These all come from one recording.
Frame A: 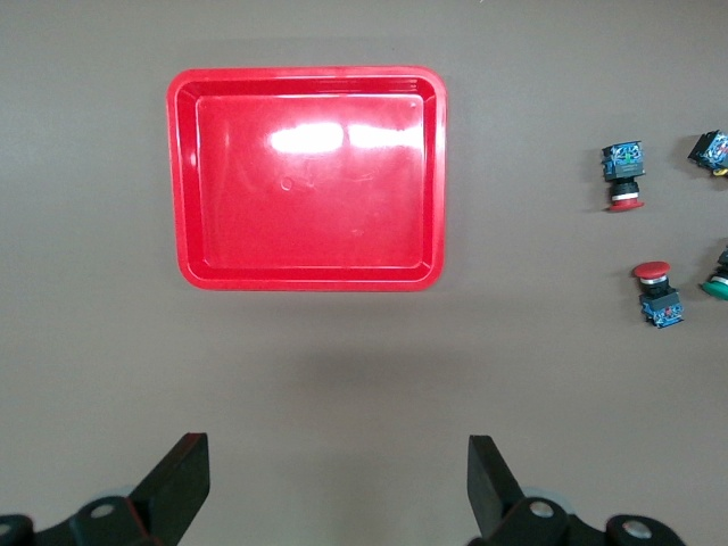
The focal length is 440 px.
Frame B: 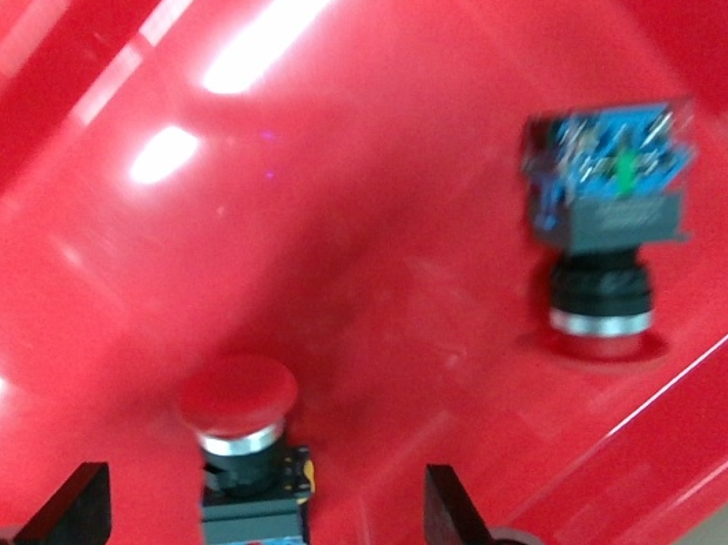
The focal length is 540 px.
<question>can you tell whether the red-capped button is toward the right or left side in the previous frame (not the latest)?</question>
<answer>right</answer>
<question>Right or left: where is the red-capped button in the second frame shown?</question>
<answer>left</answer>
